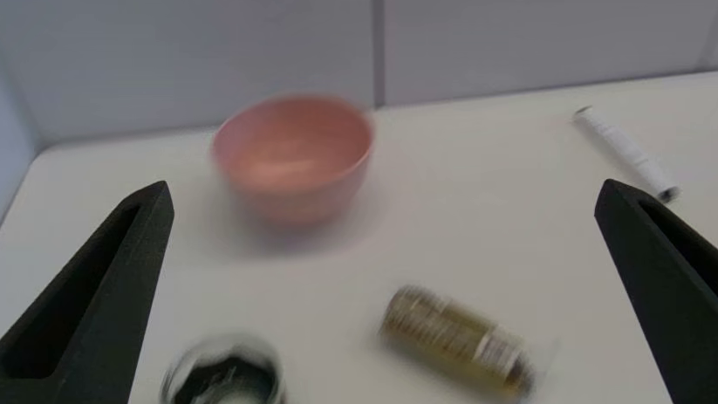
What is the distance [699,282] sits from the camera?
0.292 ft

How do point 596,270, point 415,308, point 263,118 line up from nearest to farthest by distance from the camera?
1. point 415,308
2. point 596,270
3. point 263,118

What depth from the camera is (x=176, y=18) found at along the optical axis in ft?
1.904

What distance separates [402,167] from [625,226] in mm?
486

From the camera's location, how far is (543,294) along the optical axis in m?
0.455

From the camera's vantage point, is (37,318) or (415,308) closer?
(37,318)

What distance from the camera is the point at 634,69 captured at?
27.66 inches

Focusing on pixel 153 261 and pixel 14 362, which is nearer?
pixel 14 362

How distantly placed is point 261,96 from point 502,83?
28.9 cm

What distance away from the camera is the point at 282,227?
536mm

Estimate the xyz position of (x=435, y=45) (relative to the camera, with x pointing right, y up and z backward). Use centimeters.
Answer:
(8.6, 17.5, -64.3)

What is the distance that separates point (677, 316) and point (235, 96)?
607 mm

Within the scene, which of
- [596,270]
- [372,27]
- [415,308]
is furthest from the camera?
[372,27]

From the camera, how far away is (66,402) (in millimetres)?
71

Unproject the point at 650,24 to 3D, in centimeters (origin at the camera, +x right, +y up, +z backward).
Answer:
(33.8, 20.5, -66.4)

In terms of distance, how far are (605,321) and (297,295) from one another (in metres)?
0.245

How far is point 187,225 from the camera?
54.7cm

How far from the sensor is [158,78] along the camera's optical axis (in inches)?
24.52

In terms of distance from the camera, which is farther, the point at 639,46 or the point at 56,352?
the point at 639,46

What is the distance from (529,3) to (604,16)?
0.096 m

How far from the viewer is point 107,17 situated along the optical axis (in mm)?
569

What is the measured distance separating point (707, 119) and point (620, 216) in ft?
2.033

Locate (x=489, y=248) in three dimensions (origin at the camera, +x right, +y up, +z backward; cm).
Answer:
(11.5, -4.1, -49.9)
